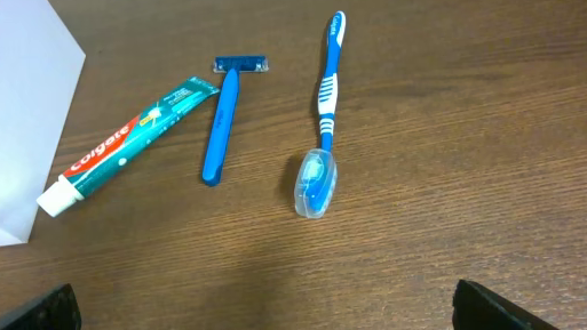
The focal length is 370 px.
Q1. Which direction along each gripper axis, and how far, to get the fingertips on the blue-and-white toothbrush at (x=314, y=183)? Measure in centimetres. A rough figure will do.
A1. 3 centimetres right, 2 centimetres down, 11 centimetres forward

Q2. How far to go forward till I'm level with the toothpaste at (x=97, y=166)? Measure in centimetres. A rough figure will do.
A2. 15 centimetres

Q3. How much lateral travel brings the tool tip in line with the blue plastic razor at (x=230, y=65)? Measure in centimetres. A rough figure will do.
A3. 2 centimetres left

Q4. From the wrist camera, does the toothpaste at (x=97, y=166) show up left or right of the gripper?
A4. Left

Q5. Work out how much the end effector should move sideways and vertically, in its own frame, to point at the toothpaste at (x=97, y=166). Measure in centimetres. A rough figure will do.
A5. 11 centimetres left, 3 centimetres down

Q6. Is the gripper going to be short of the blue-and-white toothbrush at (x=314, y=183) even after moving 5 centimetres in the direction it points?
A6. Yes

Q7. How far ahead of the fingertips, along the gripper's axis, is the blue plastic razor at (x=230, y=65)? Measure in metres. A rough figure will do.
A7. 0.23 metres

